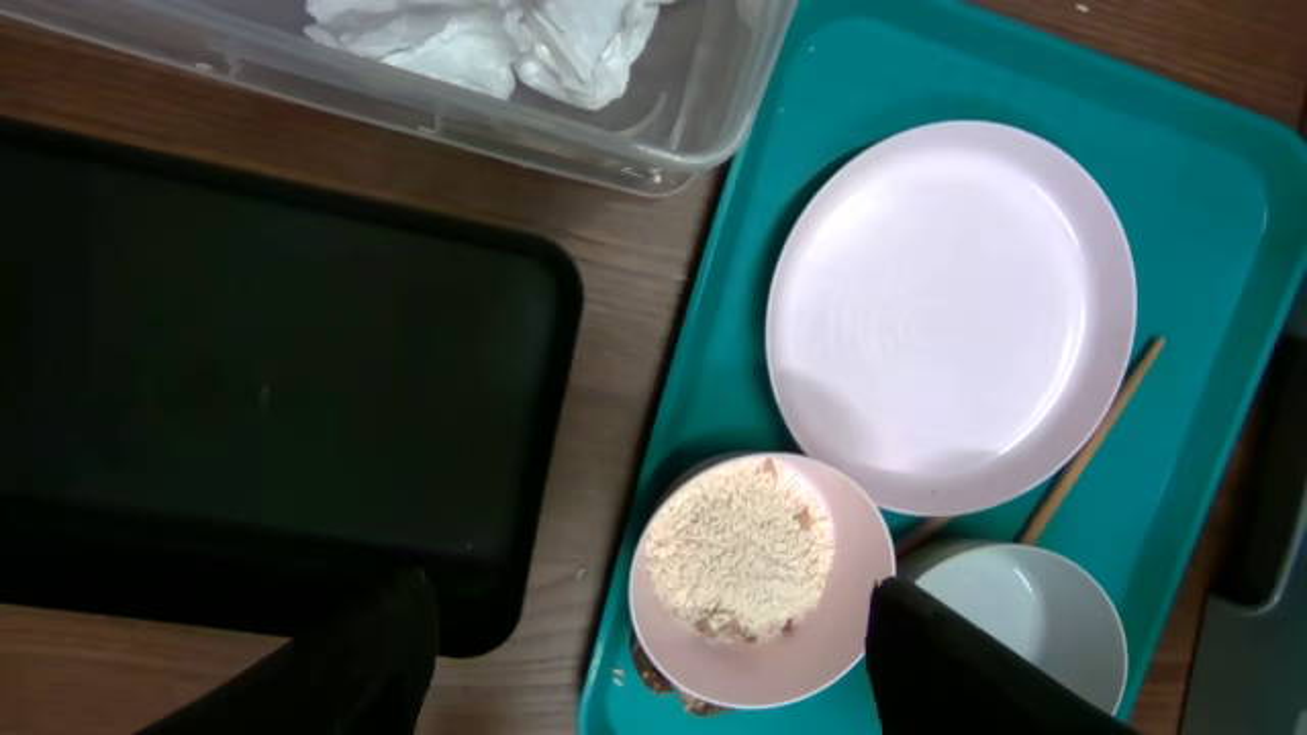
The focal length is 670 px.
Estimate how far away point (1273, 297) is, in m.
0.343
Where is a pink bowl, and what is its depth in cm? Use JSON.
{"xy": [819, 644], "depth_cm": 31.7}
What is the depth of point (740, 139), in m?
0.204
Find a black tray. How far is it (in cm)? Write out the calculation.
Position in the image: (248, 388)
Opposite edges: (240, 626), (295, 187)
Size in the image = √((295 - 240)² + (626 - 187)²) = 442 px
Real size ≈ 20.3 cm
Distance from the camera = focal length × real size / size in the image = 670 × 20.3 / 442 = 30.8 cm
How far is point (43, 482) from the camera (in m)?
0.289
